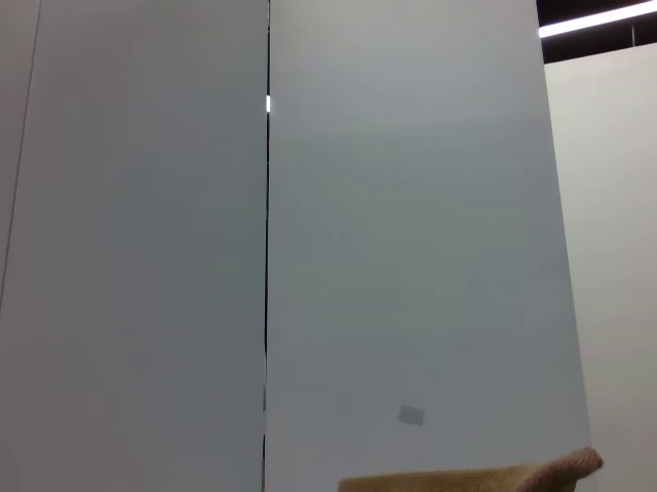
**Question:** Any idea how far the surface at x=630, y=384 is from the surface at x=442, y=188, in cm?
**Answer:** Approximately 117.5 cm.

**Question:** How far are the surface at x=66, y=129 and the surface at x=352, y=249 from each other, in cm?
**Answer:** I get 39.5 cm.

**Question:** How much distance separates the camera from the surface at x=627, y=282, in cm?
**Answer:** The camera is 173.3 cm from the surface at x=627, y=282.

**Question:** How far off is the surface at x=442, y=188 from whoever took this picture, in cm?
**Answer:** Roughly 81.7 cm from the viewpoint.

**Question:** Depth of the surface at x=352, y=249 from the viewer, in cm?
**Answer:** Somewhere near 84.5 cm.

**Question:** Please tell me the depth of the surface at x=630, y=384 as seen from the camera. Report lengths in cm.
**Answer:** It's roughly 168.0 cm from the lens.

